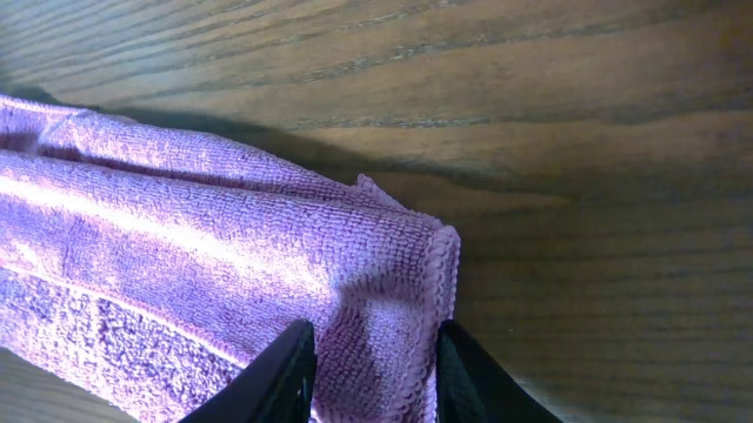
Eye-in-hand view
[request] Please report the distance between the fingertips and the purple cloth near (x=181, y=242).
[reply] 83 mm
